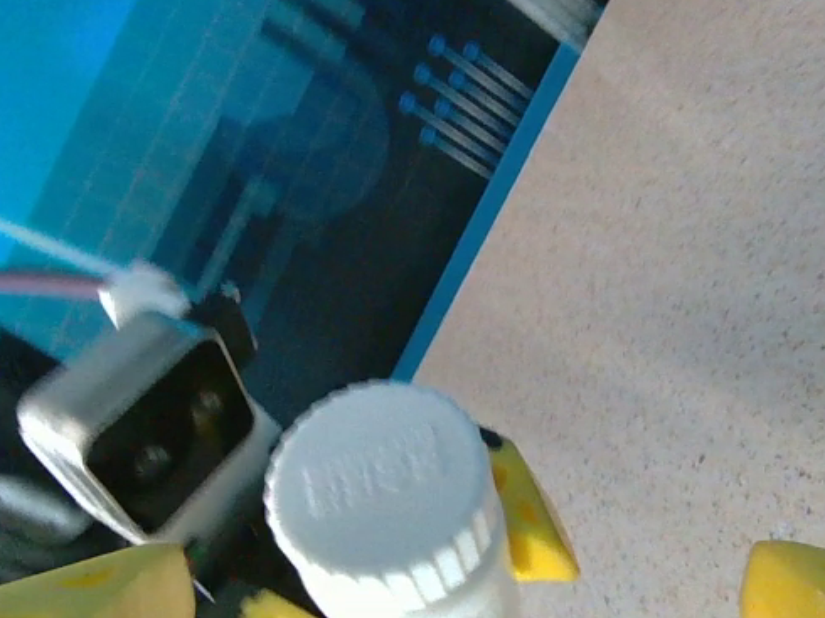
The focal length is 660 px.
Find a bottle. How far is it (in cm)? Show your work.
Position in the image: (386, 504)
Edges: (311, 599), (495, 483)
Span in pixels = sqrt((495 - 311)^2 + (599 - 483)^2) = 218 px
Real span ≈ 4.1 cm
Depth = focal length * real span / span in pixels = 660 * 4.1 / 218 = 12.4 cm
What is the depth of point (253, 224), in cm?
70.7
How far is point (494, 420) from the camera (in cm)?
58.1
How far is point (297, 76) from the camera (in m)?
0.691
